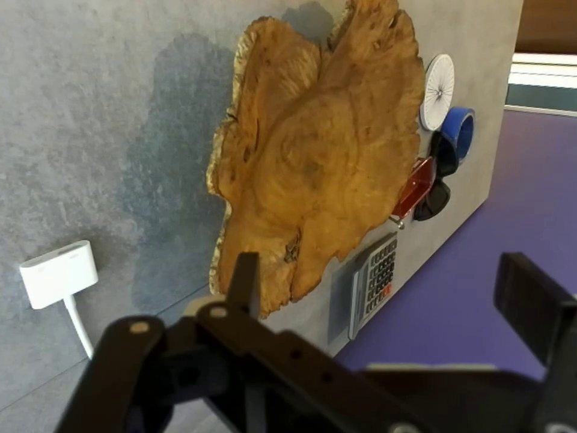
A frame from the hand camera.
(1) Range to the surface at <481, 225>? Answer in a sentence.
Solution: The camera is separated from the surface at <481, 225> by 0.864 m.
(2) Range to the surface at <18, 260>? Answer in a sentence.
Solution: The camera is separated from the surface at <18, 260> by 0.232 m.
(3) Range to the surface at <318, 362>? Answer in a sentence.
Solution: The camera is separated from the surface at <318, 362> by 0.089 m.
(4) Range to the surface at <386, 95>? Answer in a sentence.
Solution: The camera is separated from the surface at <386, 95> by 0.431 m.
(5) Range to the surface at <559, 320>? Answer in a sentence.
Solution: The camera is separated from the surface at <559, 320> by 0.124 m.
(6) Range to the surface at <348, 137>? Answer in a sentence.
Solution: The camera is separated from the surface at <348, 137> by 0.424 m.
